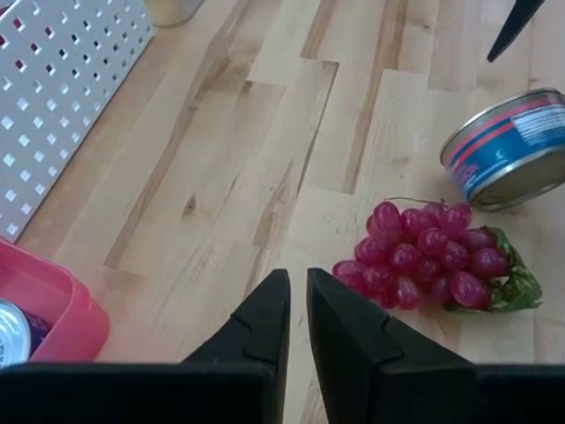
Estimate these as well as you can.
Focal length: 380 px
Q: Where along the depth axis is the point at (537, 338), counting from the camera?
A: 25.0 cm
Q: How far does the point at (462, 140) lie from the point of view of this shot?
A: 26.3 cm
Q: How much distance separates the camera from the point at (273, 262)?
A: 28.6 cm
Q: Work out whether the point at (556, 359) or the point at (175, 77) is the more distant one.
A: The point at (175, 77)
